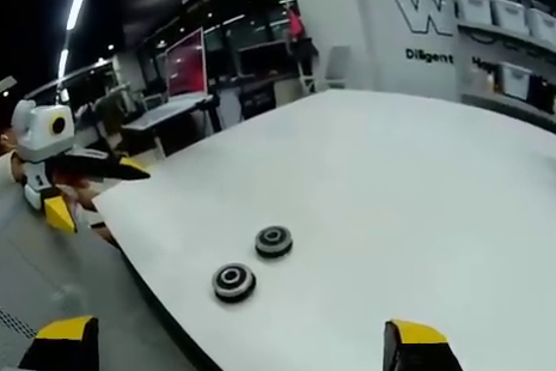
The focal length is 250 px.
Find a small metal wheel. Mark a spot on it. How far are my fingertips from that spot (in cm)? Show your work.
Where the fingertips would meet: pixel (250, 313), depth ≈ 12.5 cm
Small metal wheel: pixel (232, 281), depth ≈ 23.9 cm
Forward = object depth - fingertip depth = 23.9 - 12.5 = 11.4 cm
Right of the fingertips ≈ -1.4 cm
Down from the fingertips ≈ 2.1 cm
Total distance = √(forward² + right² + down²) = √(11.4² + (-1.4)² + 2.1²) = 11.7 cm
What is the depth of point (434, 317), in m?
0.162
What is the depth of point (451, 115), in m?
0.608
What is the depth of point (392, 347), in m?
0.074
